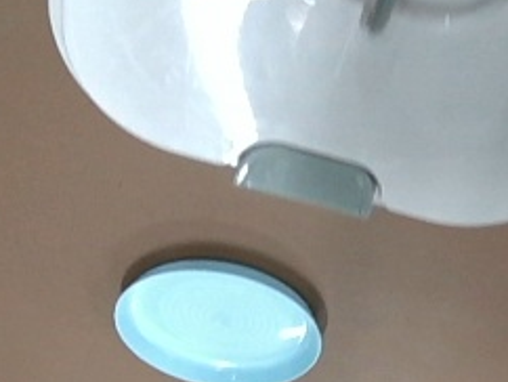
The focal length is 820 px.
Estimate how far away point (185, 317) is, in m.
0.73
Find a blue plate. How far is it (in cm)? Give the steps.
Pixel: (217, 324)
Edges: (116, 325), (318, 325)
Size in the image = 318 - 116 = 202 px
Actual size ≈ 18.1 cm
Depth = focal length × actual size / size in the image = 820 × 18.1 / 202 = 73.5 cm
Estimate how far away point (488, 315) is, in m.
0.69
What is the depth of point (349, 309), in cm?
70.5
